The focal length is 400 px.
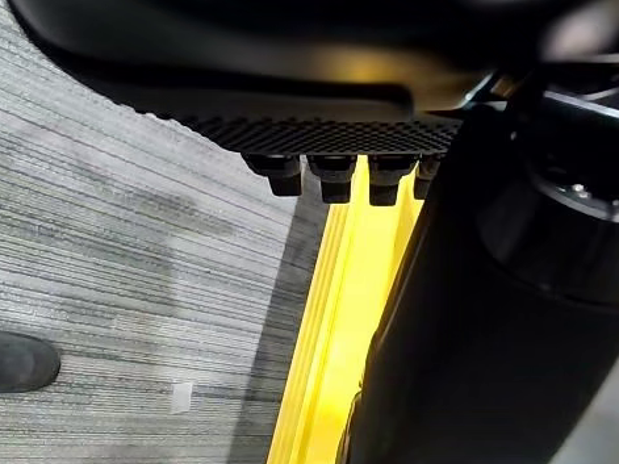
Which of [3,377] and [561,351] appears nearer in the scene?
[561,351]

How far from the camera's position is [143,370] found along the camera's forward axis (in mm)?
581

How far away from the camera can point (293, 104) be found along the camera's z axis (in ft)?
0.214

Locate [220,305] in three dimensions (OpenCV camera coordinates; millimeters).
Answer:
(-135, 113, 640)

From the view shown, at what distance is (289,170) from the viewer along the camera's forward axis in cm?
16.7

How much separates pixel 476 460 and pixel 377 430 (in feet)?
0.074

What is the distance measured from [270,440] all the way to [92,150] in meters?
0.511

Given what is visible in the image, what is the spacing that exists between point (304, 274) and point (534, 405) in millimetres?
658

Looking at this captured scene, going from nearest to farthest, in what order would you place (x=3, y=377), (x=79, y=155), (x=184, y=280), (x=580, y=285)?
(x=580, y=285) < (x=3, y=377) < (x=79, y=155) < (x=184, y=280)

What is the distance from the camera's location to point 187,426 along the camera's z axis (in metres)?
0.606

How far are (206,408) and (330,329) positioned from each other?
9.78 inches

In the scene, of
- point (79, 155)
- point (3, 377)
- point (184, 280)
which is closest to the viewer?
point (3, 377)

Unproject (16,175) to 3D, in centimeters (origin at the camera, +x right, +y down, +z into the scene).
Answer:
(-34.4, -6.8, 52.3)

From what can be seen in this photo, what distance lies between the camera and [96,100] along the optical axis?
0.568 meters

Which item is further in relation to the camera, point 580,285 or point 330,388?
point 330,388

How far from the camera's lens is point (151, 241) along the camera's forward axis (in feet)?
1.948

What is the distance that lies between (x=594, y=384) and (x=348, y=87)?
0.067 meters

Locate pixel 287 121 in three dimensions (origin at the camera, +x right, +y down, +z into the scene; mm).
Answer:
(-4, -21, 76)

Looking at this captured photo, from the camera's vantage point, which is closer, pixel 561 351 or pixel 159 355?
pixel 561 351

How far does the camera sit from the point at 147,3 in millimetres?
51

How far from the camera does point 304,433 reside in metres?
0.491

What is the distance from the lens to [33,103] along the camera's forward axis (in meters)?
0.536

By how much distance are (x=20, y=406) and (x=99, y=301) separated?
0.456 feet
